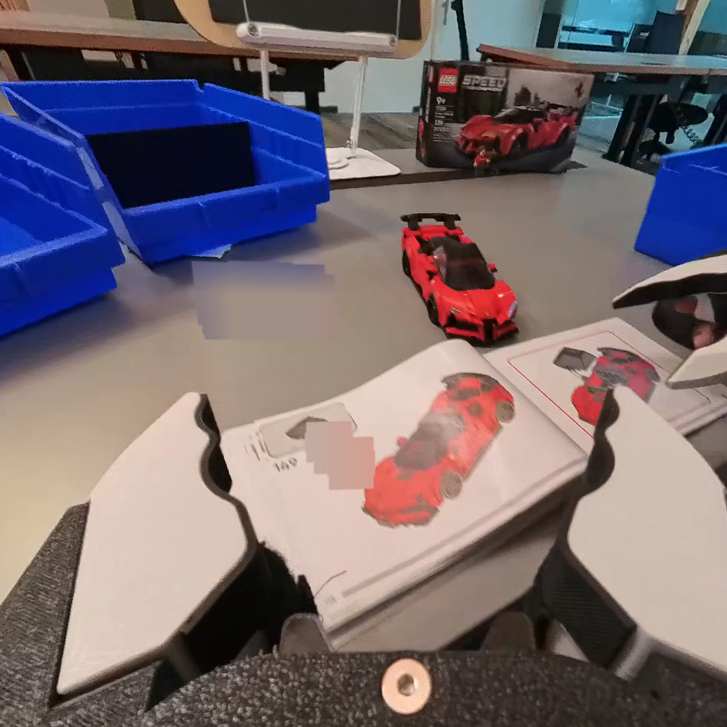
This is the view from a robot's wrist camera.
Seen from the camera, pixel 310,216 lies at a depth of 49 centimeters.
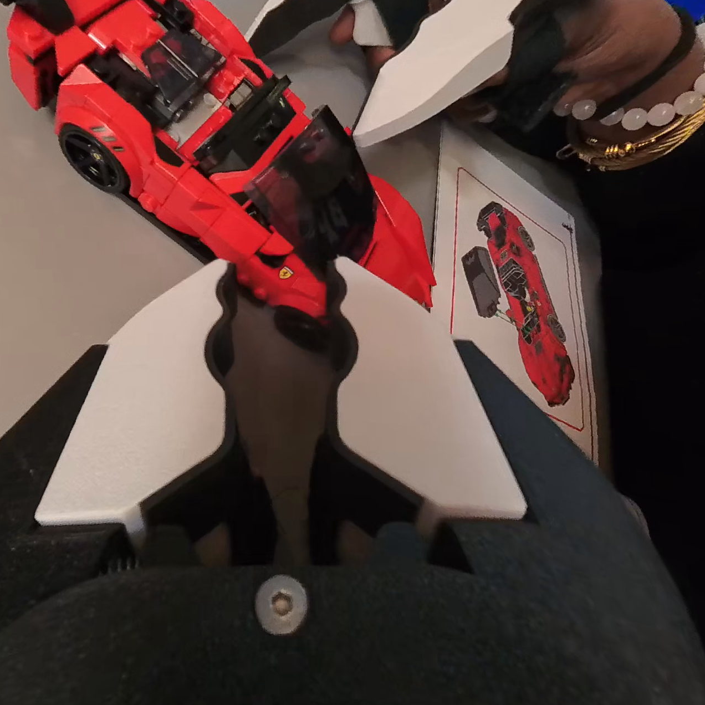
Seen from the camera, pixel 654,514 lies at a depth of 25 centimeters.
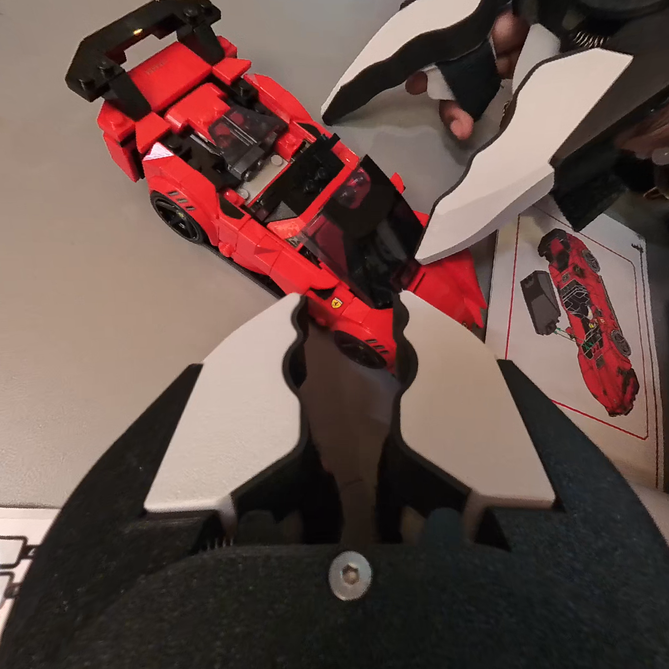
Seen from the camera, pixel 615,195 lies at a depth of 15 centimeters.
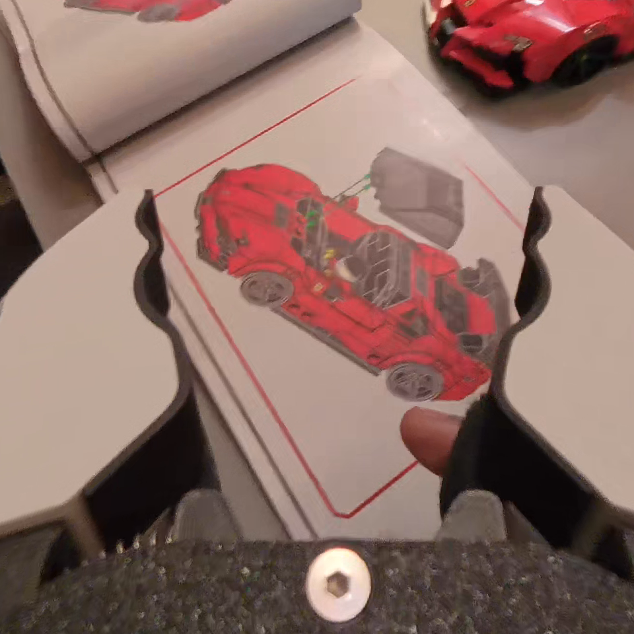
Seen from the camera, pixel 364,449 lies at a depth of 16 centimeters.
